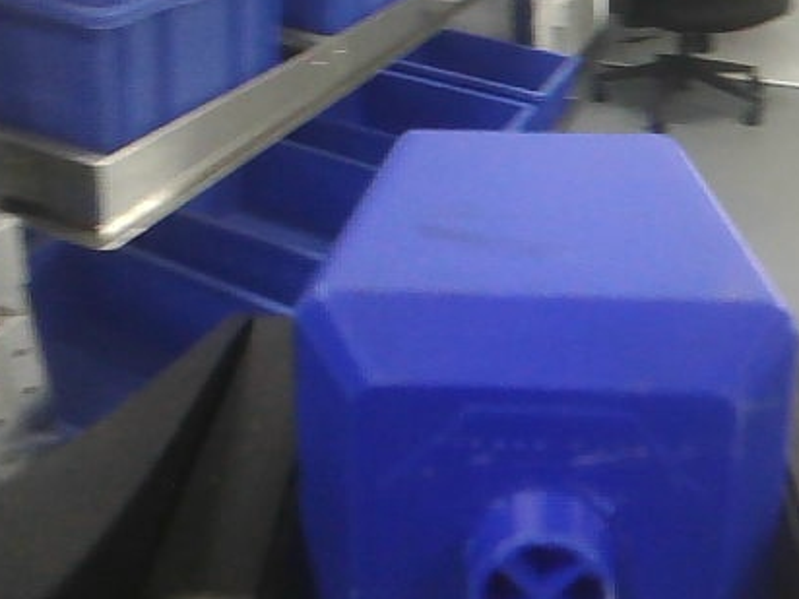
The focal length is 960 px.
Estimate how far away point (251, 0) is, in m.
1.071
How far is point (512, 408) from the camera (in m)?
0.077
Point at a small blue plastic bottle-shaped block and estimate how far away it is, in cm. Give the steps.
Pixel: (542, 274)
Opposite edges: (297, 410), (792, 410)
Apparent size = 792 - 297 = 495 px
Physical size ~ 4.3 cm
Depth = focal length * physical size / apparent size = 960 * 4.3 / 495 = 8.3 cm
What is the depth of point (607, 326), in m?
0.081
